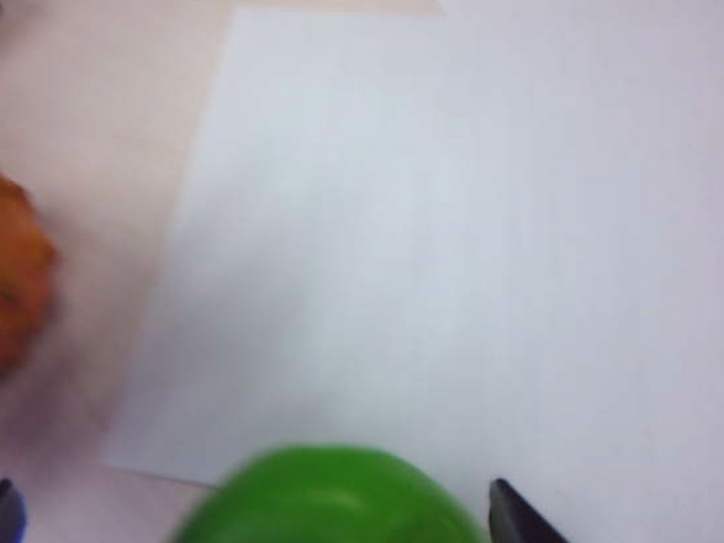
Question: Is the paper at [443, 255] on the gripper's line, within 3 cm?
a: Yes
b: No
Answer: b: No

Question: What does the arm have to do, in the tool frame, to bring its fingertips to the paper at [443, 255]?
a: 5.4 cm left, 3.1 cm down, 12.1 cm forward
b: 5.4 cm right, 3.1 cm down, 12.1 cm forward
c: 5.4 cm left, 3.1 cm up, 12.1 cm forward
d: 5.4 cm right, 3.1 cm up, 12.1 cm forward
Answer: b: 5.4 cm right, 3.1 cm down, 12.1 cm forward

